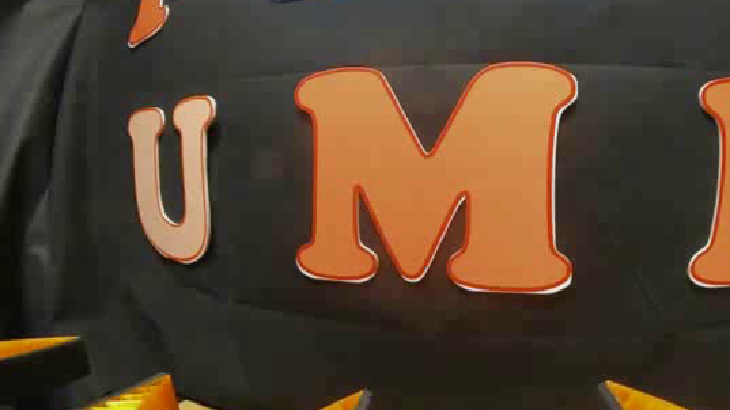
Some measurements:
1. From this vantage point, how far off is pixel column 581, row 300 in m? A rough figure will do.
Around 0.50 meters
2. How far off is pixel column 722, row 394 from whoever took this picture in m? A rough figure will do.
Around 0.46 meters
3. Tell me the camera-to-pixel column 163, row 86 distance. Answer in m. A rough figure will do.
Around 0.75 meters
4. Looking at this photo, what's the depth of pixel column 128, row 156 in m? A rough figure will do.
Around 0.80 meters
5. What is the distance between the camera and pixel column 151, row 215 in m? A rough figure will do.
Around 0.78 meters
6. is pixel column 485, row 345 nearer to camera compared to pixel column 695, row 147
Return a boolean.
False
